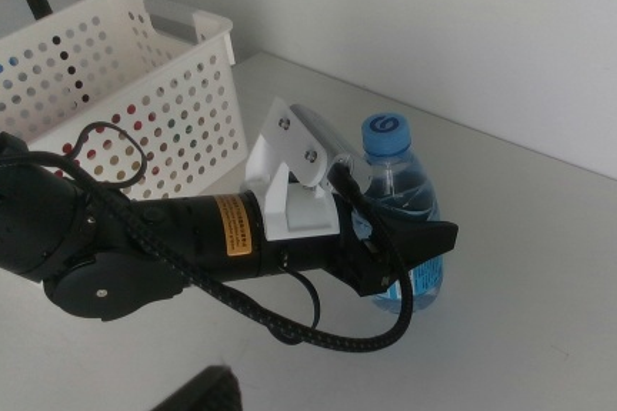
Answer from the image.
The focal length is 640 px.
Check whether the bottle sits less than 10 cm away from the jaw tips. no
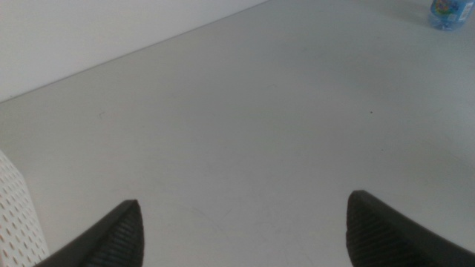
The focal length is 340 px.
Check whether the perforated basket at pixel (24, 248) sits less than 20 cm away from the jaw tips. no
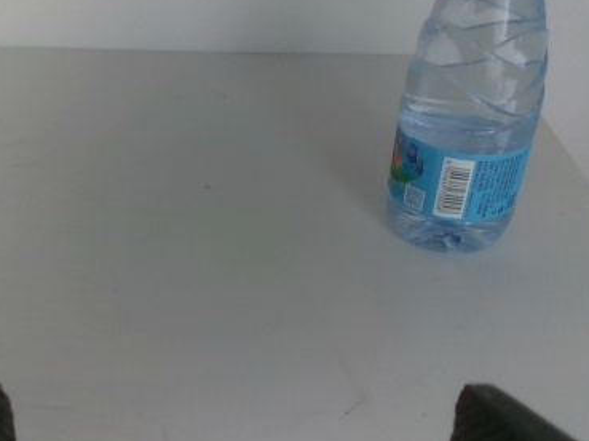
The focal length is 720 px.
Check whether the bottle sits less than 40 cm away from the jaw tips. yes
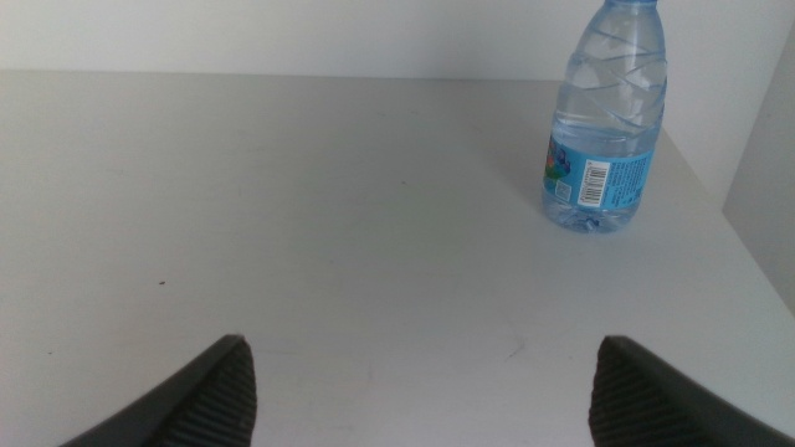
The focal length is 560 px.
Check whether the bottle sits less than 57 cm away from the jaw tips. yes
